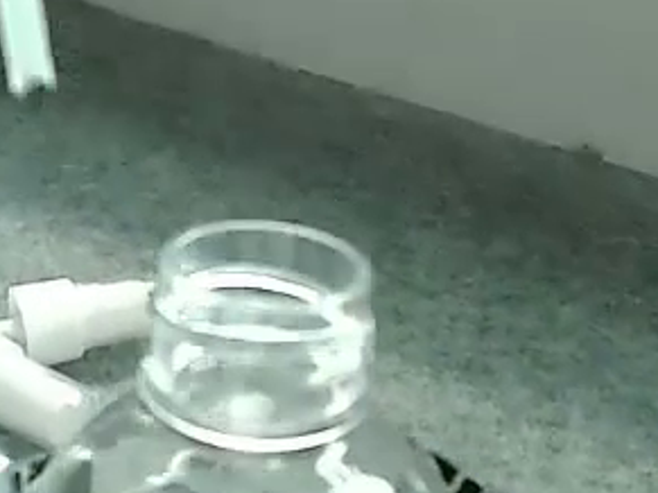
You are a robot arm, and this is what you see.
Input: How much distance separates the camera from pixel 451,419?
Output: 301 millimeters
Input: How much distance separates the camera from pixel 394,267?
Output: 356 millimeters
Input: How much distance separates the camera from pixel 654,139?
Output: 442 millimeters
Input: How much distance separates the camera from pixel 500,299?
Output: 353 millimeters
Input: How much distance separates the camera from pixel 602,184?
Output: 432 millimeters
